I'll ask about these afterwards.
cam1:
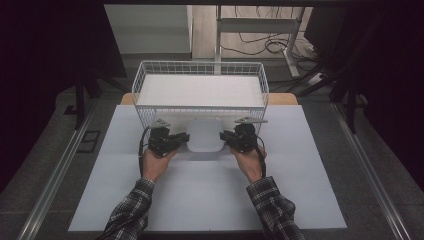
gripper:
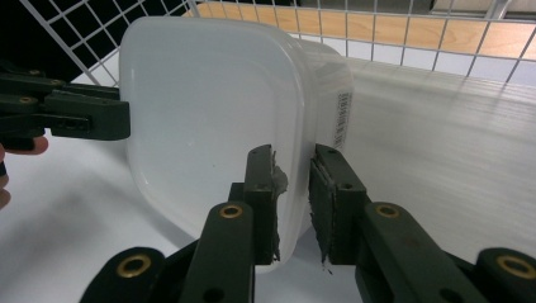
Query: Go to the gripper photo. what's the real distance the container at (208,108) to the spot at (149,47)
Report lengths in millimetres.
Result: about 53 millimeters
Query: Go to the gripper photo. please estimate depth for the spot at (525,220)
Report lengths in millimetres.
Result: about 146 millimeters
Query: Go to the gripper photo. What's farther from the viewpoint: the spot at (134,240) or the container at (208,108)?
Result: the spot at (134,240)
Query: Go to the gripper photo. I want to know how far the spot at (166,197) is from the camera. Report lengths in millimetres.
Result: about 183 millimeters
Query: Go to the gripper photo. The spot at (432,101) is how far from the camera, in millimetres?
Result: about 209 millimeters
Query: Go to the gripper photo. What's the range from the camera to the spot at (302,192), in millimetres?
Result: about 110 millimeters
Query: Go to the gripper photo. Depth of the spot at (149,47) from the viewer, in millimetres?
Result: about 153 millimeters
